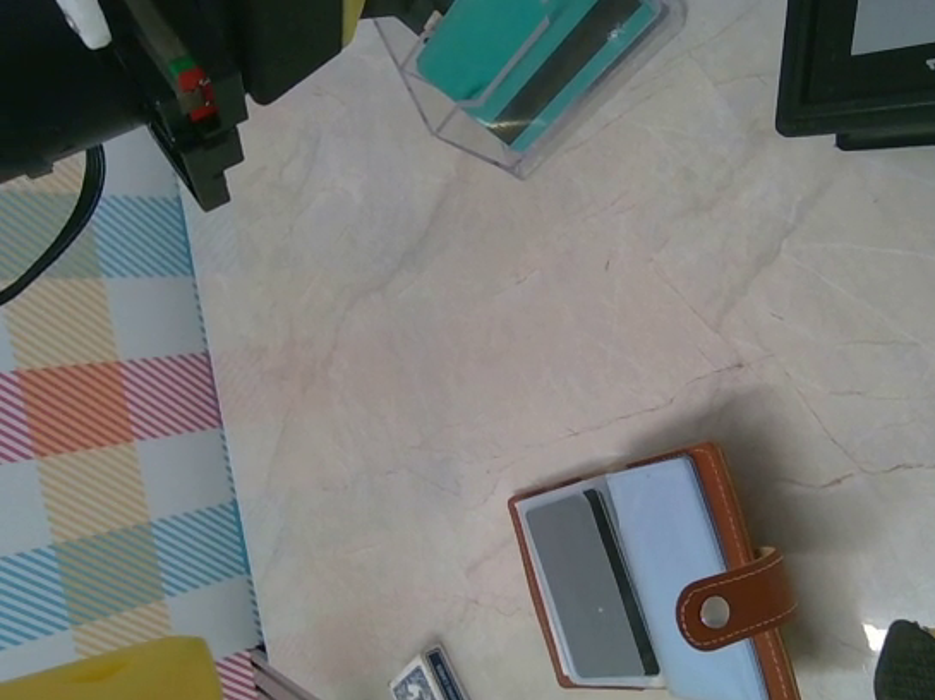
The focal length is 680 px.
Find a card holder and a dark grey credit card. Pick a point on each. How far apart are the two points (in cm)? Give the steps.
Card holder: at (748, 599), depth ≈ 21.2 cm
Dark grey credit card: at (573, 539), depth ≈ 31.7 cm
Offset in the image plane ≈ 5.0 cm
Depth offset = 31.7 - 21.2 = 10.5 cm
Distance = sqrt(offset in the image plane^2 + depth offset^2) = sqrt(5.0^2 + 10.5^2) = 11.6 cm
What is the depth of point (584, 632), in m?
0.32
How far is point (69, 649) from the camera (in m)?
0.67
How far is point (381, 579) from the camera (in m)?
0.50
